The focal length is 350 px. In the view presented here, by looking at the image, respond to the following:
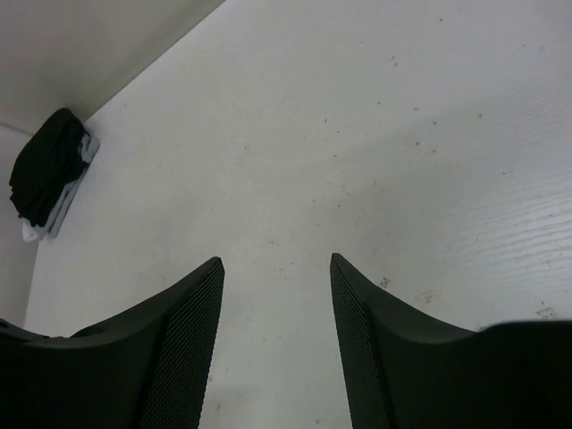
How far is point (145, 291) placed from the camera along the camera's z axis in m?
0.441

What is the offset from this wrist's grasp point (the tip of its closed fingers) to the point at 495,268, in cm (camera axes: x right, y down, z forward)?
(13.5, 1.3, 6.9)

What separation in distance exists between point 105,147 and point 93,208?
0.375 feet

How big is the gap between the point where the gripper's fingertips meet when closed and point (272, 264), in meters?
0.180

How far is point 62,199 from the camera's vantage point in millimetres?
649

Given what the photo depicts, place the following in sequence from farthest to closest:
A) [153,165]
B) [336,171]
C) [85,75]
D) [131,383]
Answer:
1. [85,75]
2. [153,165]
3. [336,171]
4. [131,383]

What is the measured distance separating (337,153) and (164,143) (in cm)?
29.1

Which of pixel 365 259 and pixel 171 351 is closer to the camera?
pixel 171 351

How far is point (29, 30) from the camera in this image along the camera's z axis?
1.825ft

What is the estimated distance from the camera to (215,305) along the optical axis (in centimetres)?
13.0

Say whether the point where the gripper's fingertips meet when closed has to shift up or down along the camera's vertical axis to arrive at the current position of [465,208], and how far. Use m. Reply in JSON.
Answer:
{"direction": "up", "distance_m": 0.025}

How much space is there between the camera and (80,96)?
0.706 meters

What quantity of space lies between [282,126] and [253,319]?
194 mm

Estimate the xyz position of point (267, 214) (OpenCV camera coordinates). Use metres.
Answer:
(-0.020, -0.004, 0.346)

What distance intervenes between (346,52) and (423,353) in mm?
342

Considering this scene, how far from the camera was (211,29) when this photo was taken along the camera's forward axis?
0.499m

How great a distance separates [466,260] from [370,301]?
16.6 centimetres

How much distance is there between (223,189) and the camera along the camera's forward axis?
396 millimetres

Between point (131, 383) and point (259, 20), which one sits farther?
point (259, 20)

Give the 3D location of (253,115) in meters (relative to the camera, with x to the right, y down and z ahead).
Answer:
(-0.038, -0.115, 0.396)

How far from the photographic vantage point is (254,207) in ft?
1.178

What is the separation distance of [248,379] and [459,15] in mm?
350

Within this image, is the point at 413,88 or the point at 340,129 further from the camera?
the point at 340,129

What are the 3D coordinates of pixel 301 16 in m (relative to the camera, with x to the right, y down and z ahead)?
(0.016, -0.224, 0.388)

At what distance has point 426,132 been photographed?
0.267m

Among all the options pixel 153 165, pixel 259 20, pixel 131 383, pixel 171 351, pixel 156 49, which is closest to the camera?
pixel 131 383

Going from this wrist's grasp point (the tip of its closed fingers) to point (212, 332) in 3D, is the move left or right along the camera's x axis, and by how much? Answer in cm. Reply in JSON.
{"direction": "left", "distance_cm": 2.2}
